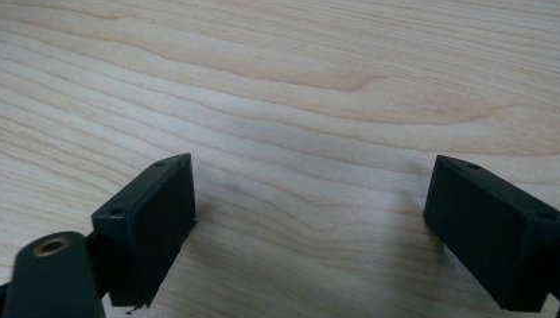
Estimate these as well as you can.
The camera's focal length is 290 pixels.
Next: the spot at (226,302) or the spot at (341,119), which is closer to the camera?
spot at (226,302)

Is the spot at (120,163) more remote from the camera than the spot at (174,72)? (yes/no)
no

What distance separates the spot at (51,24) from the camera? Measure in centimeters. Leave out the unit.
15.0

